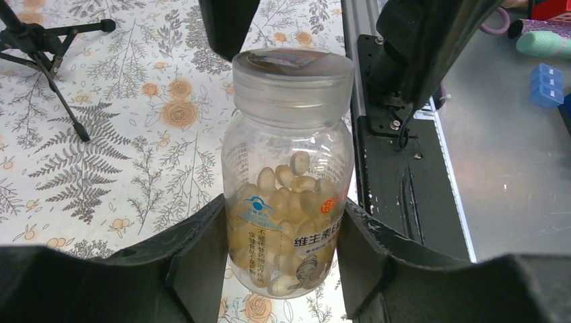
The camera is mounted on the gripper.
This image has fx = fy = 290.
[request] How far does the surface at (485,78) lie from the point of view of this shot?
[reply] Around 50.5 cm.
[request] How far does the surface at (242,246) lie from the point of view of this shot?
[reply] Around 11.3 cm.
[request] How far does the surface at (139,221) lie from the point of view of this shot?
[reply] Around 30.8 cm.
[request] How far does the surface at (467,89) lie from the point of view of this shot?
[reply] Around 48.4 cm.
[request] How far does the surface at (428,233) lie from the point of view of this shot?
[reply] Around 35.2 cm.
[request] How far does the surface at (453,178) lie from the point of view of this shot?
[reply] Around 39.6 cm.
